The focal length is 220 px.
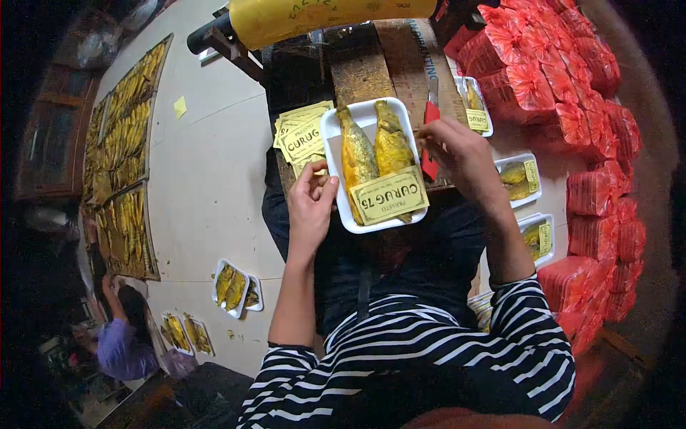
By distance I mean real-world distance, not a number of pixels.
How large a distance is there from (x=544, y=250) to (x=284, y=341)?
72.8 cm

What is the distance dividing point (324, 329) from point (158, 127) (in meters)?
1.022

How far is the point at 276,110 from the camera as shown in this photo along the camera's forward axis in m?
0.352

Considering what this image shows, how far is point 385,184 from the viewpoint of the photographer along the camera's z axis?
0.299 m

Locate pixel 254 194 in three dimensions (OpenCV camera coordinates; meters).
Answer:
(-0.281, -0.073, 0.609)

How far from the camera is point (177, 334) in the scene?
653 mm

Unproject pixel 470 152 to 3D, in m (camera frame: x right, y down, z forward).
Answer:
(0.128, -0.070, 0.200)

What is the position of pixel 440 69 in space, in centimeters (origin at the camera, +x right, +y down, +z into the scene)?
(16.8, -27.8, 31.3)

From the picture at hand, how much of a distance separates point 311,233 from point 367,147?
0.463 feet

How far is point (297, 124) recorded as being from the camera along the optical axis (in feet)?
1.163

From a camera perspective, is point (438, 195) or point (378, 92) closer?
point (378, 92)

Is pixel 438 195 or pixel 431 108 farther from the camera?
pixel 438 195

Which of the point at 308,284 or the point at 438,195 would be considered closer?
the point at 308,284

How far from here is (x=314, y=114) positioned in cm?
34.9

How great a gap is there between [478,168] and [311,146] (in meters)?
0.265

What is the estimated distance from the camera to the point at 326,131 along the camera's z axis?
0.986 feet

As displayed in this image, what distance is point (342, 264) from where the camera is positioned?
1.480ft

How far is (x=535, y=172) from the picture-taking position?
0.512 metres

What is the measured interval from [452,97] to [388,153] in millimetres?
191

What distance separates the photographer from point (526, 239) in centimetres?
48.5

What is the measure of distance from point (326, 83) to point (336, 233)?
298mm
